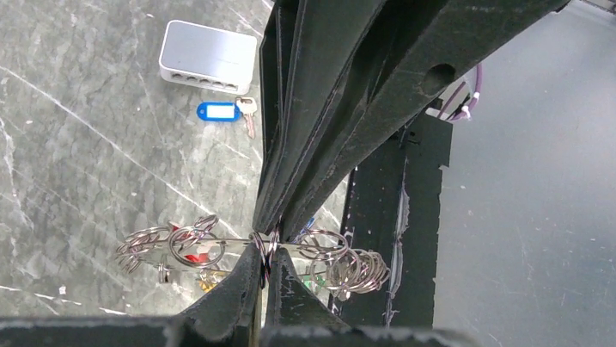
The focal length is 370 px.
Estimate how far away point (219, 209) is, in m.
0.40
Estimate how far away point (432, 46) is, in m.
0.09
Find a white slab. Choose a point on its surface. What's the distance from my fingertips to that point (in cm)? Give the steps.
Where the fingertips would meet: at (270, 252), depth: about 14.9 cm
White slab: at (208, 56), depth: about 42.1 cm
Forward = object depth - fingertip depth = 42.1 - 14.9 = 27.2 cm
Right of the fingertips: about -8.2 cm
Down from the fingertips: about -19.1 cm
Total distance = sqrt(forward^2 + right^2 + down^2) = sqrt(27.2^2 + (-8.2)^2 + (-19.1)^2) = 34.2 cm
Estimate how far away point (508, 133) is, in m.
0.52
